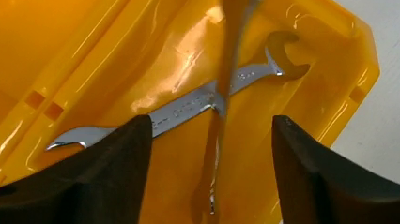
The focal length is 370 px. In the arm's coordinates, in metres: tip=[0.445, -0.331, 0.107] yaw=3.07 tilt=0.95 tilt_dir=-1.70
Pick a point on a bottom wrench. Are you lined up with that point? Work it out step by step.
Bottom wrench: at (168, 120)
Where the gripper would land, going straight down: (205, 116)
Offset right in the picture ≈ -0.021 m
Offset up in the picture ≈ -0.001 m
Picture right, in the arm's axes = (cos(yaw), sin(yaw)) = (cos(3.07), sin(3.07)) = (-0.997, 0.072)
Picture up, in the arm's axes = (-sin(yaw), cos(yaw)) = (-0.072, -0.997)
Move = offset right · picture right + offset up · picture up = -0.021 · (-0.997, 0.072) + (-0.001) · (-0.072, -0.997) = (0.021, -0.001) m
Goal = tip + move = (0.445, -0.331) + (0.021, -0.001) = (0.466, -0.332) m
Length of the move = √(0.021² + (-0.001)²) = 0.021 m
Lined up (within 0.02 m)? 0.021 ≥ 0.02, so no
